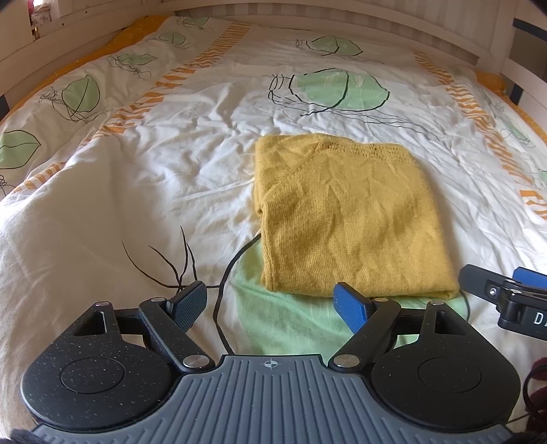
depth at pixel (x=180, y=78) - 542 mm
depth at pixel (x=451, y=76) - 677 mm
depth at pixel (x=444, y=166) - 339 mm
depth at pixel (x=136, y=201) - 263 mm
